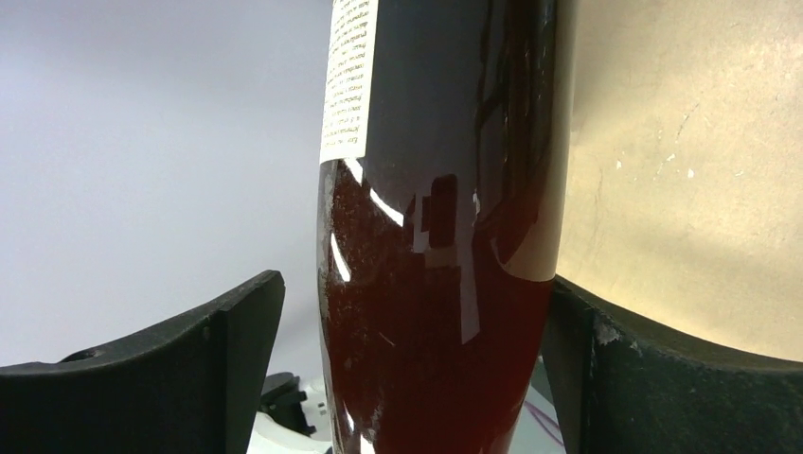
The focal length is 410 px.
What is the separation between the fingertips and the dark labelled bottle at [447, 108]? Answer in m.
0.077
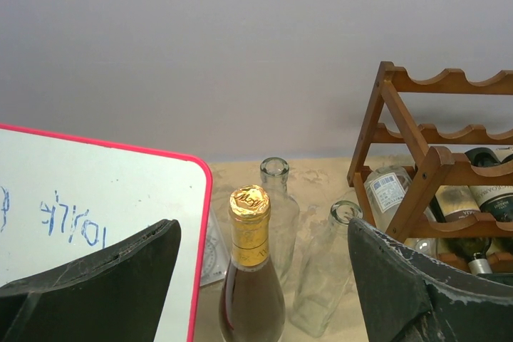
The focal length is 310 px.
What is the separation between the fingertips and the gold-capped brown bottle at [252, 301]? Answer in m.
0.149
